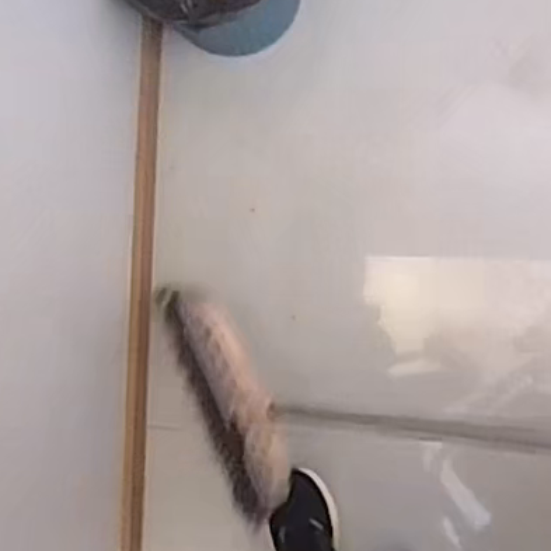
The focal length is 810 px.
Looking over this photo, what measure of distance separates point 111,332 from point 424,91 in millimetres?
551

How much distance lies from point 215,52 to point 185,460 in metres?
0.583

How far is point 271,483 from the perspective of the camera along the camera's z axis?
0.951 m

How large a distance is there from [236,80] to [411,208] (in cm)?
30.6

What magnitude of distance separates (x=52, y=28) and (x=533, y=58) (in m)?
0.667

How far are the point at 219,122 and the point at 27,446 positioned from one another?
1.664ft

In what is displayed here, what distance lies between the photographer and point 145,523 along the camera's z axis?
115.1 centimetres

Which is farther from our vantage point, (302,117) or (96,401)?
(302,117)

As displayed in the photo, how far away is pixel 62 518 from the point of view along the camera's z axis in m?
0.952

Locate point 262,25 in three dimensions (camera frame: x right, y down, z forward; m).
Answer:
(-0.018, -0.354, 1.143)

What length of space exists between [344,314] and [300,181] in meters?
0.198

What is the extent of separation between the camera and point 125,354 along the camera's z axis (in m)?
1.065

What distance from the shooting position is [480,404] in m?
1.109

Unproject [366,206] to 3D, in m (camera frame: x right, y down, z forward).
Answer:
(0.129, -0.098, 1.151)

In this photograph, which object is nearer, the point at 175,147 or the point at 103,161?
the point at 103,161

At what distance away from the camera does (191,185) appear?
1.130 m

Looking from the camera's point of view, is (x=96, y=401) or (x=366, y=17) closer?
(x=96, y=401)

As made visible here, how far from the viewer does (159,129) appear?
116.4 centimetres

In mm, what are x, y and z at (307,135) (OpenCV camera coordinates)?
(46, -199, 1149)

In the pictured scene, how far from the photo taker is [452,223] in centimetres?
114.1

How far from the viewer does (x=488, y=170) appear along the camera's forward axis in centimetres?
114.3
